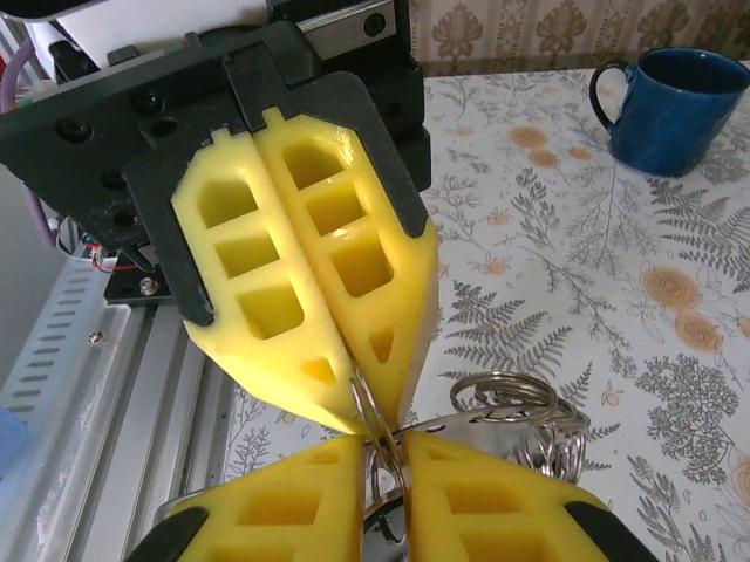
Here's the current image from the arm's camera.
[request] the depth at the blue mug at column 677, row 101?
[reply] 37.0 centimetres
